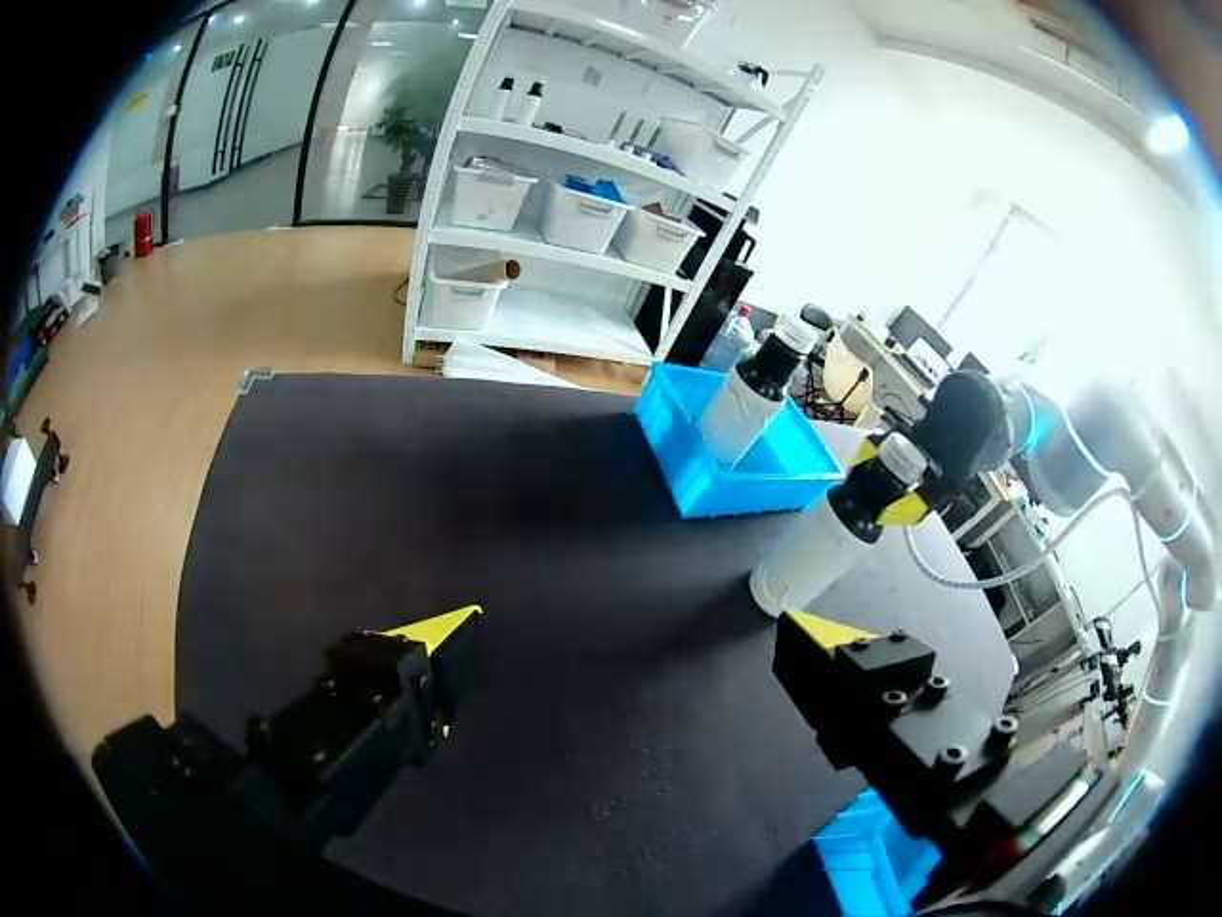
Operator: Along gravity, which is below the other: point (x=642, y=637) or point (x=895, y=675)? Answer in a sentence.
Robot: Point (x=642, y=637) is lower.
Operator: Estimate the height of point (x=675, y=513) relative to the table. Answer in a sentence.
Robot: It's 0 millimetres up.
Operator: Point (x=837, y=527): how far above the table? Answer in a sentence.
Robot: Its height is 120 millimetres.
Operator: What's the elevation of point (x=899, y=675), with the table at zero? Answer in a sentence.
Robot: It's 229 millimetres up.
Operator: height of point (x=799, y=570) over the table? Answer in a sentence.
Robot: Its height is 63 millimetres.
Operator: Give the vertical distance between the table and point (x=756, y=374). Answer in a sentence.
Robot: Its height is 142 millimetres.
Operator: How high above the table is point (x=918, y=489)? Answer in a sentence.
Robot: It's 185 millimetres up.
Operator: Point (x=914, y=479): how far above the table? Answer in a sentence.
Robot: Its height is 189 millimetres.
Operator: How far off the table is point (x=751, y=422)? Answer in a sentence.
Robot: Its height is 100 millimetres.
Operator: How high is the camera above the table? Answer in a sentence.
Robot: The camera is at 275 millimetres.
